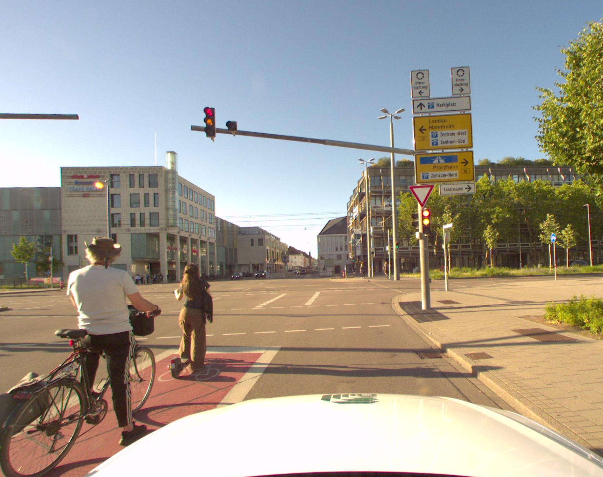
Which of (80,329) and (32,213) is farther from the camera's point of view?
(32,213)

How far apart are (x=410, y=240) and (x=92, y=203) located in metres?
58.3

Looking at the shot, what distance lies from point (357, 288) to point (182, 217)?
5900cm

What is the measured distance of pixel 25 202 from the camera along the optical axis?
67.4m

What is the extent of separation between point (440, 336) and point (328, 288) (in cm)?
1558

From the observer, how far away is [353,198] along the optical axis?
3036 inches

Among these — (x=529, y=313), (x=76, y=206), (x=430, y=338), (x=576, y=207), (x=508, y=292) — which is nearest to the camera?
(x=430, y=338)

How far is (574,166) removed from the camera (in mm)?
6846

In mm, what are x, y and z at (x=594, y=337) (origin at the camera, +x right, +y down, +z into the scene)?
(5195, 1714, 5294)

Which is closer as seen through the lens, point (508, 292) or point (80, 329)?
point (80, 329)

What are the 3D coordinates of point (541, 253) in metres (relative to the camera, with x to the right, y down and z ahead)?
(49.46, 2.99, 64.03)

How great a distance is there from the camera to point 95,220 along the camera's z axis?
2617 inches

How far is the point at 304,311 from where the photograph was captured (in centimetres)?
1123

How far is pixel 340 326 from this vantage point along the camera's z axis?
27.3ft

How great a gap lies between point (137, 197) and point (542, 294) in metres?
66.7

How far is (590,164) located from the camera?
669 cm

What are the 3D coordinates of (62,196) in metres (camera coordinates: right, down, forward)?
(-41.39, -7.00, 67.03)

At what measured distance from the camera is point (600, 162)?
655 cm

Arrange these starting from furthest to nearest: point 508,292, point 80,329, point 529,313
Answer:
point 508,292 → point 529,313 → point 80,329

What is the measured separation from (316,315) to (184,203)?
229ft

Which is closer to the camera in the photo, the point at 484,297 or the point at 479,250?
the point at 484,297

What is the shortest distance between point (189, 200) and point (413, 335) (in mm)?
75884

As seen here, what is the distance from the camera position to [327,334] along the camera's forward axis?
7.39 m
